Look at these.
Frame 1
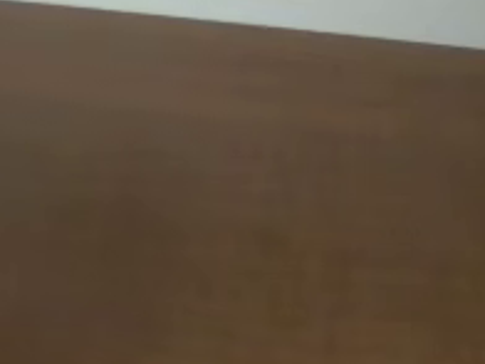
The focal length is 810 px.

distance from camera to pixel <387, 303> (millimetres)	371
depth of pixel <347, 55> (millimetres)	587
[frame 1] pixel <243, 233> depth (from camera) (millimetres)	404
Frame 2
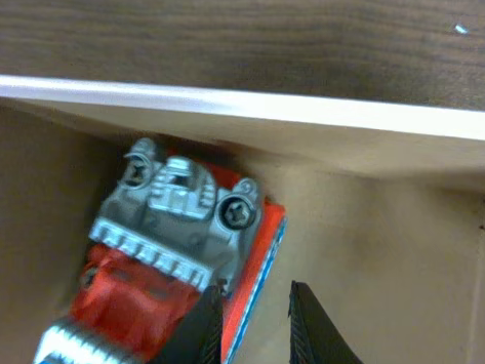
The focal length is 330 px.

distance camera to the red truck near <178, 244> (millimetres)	115
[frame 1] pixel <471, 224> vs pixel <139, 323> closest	pixel <139, 323>
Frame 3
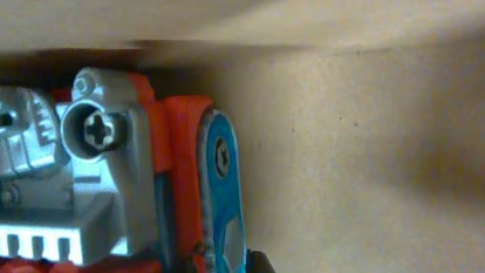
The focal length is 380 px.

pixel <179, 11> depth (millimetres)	62
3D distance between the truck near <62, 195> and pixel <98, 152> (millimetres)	14
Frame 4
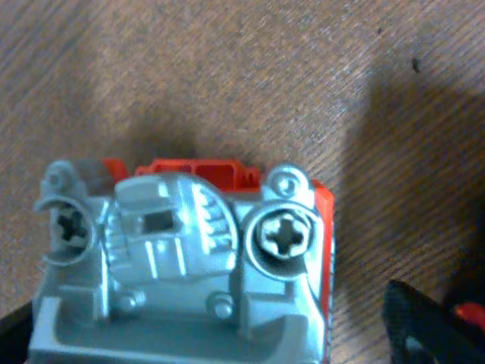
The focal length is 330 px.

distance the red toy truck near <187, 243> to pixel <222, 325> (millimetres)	18
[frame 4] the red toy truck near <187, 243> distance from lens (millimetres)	61
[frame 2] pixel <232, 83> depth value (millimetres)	182
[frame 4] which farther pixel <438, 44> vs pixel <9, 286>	pixel <9, 286>
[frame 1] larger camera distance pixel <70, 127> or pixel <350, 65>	pixel <350, 65>
